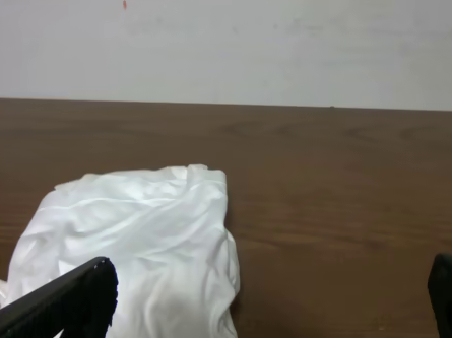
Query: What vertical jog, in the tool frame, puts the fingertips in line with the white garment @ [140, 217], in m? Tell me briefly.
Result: The gripper should go 0.099 m down.
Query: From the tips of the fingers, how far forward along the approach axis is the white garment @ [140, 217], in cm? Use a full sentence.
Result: Along the tool axis, the white garment @ [140, 217] sits beyond the tool tip by 15.7 cm.
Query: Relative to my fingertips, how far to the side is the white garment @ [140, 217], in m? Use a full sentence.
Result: With respect to the gripper tips, the lateral displacement of the white garment @ [140, 217] is 0.107 m to the left.
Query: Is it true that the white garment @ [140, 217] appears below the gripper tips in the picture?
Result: No.
